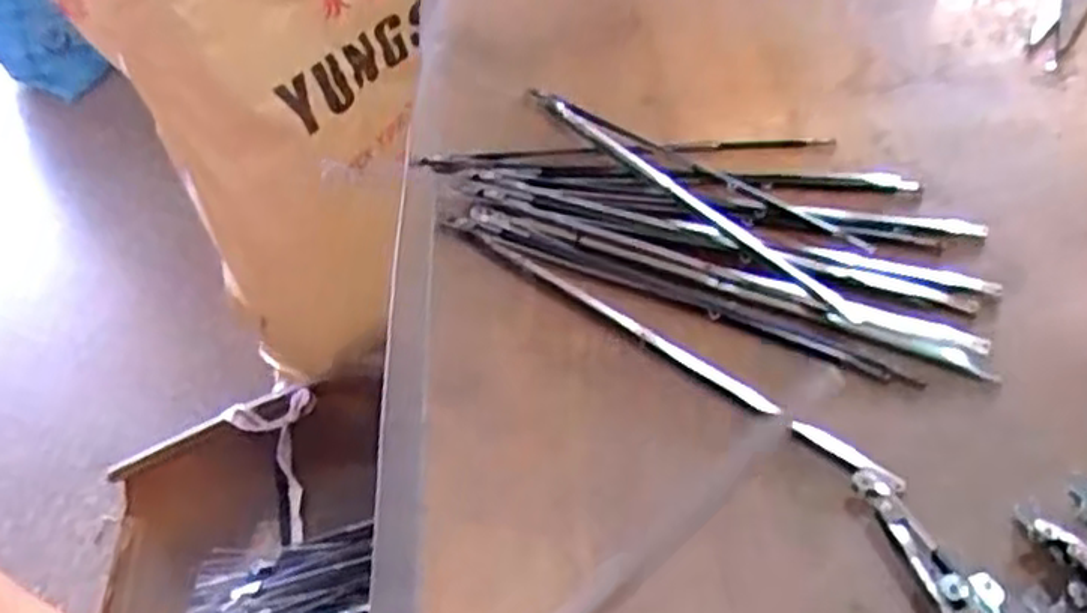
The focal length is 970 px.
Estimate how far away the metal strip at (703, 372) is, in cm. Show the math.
Opposite edges: (451, 224), (903, 487)
Real size ≈ 17.1 cm
Size in pixels = √((903 - 451)² + (487 - 224)²) = 523 px
Distance from the camera = focal length · real size / size in pixels = 970 · 17.1 / 523 = 31.7 cm
